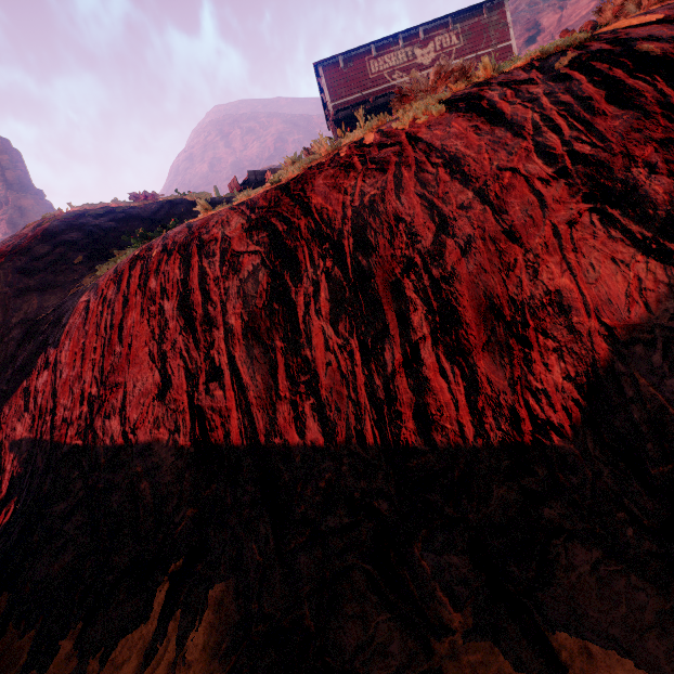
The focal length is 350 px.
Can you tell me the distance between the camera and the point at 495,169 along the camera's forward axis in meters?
3.63

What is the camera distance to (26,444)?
599cm

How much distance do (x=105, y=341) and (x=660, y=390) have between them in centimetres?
667

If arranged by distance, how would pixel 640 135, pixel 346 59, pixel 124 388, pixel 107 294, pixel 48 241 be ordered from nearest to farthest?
pixel 640 135 < pixel 124 388 < pixel 107 294 < pixel 48 241 < pixel 346 59

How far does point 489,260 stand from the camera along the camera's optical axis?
3.39 metres

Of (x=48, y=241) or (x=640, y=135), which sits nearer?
(x=640, y=135)

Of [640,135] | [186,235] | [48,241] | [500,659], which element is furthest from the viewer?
[48,241]

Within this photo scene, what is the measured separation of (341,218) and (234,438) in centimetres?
283

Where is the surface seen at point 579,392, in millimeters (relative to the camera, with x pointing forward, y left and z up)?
(2887, -2030, -468)

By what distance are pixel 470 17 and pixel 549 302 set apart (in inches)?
887

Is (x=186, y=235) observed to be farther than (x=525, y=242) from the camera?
Yes

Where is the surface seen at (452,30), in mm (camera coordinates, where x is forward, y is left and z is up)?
(18157, -6034, 15969)

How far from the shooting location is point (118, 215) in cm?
1281

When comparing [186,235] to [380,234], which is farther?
[186,235]

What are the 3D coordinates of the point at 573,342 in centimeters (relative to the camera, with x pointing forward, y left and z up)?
(297, -204, -5)

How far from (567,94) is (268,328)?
14.1 feet

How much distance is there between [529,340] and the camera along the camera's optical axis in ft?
10.4

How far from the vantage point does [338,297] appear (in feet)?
12.5

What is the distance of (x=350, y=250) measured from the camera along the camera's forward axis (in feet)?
12.7

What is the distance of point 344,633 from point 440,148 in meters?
4.83

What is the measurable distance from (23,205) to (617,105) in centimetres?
8343

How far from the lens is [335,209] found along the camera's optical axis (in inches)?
163

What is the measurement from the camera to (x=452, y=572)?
2673 mm
